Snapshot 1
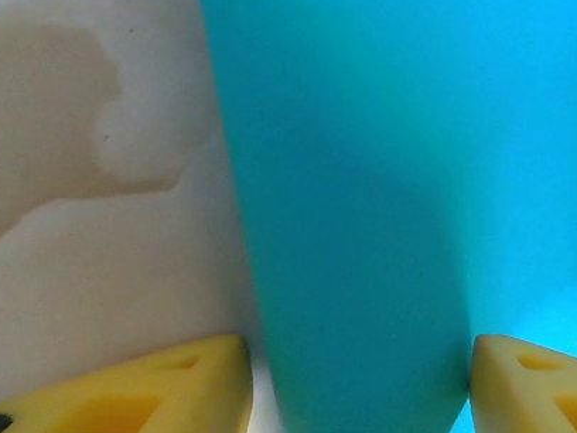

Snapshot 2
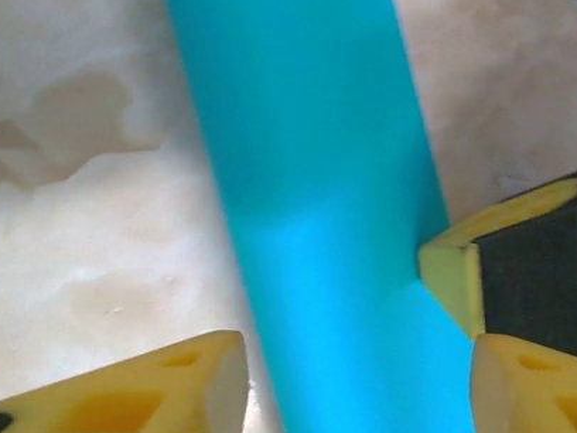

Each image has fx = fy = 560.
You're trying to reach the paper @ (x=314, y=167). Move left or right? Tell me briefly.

For the paper @ (x=314, y=167), it's left.

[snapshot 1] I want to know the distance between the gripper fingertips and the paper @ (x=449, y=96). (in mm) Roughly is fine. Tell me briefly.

Close to 49 mm.

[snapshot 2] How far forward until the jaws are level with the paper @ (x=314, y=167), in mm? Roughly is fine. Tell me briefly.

88 mm.

